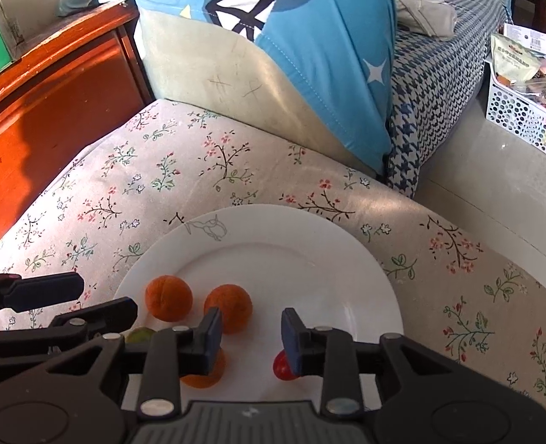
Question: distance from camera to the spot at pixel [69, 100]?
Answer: 30.6 cm

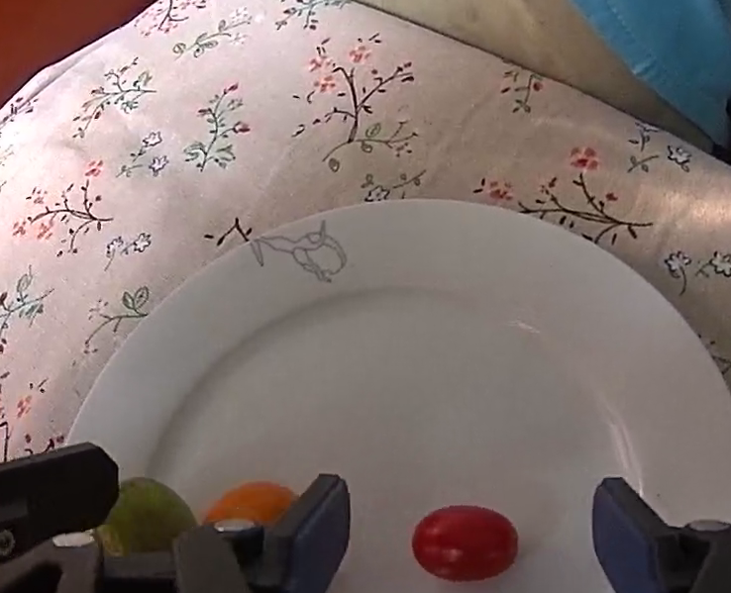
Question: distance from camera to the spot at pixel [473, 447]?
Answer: 20.0 cm

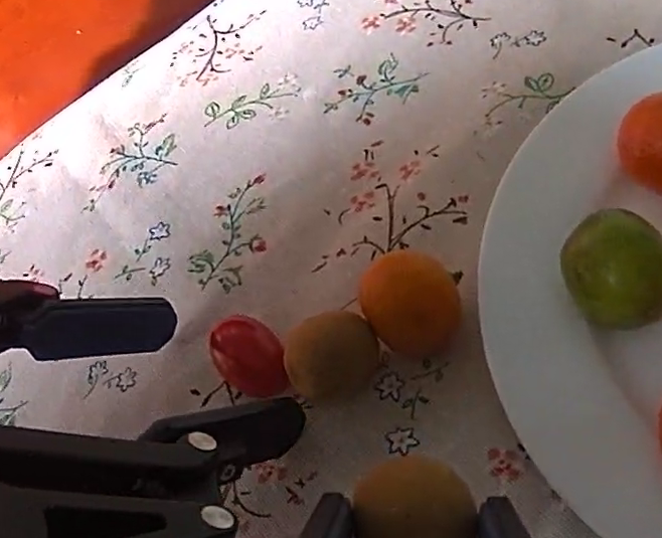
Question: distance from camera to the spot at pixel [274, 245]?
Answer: 26.6 cm

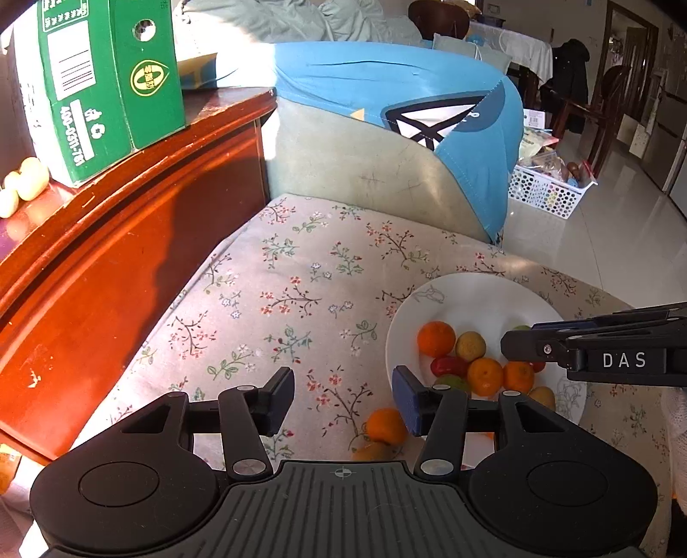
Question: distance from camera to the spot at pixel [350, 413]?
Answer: 24.2 cm

